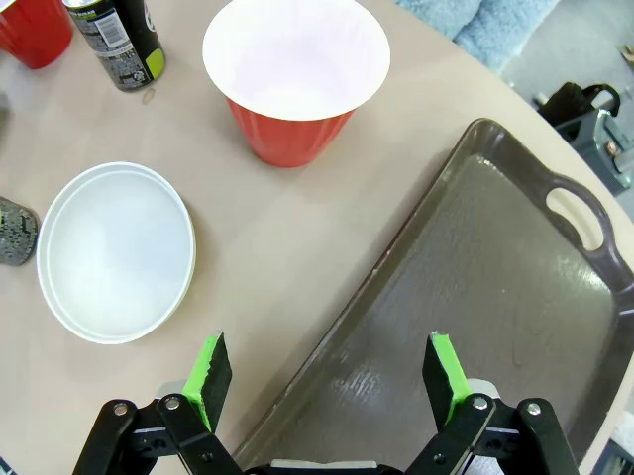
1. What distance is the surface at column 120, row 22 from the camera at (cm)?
17.9 cm
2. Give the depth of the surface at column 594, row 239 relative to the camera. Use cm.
28.5 cm
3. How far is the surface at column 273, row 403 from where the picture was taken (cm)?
21.7 cm
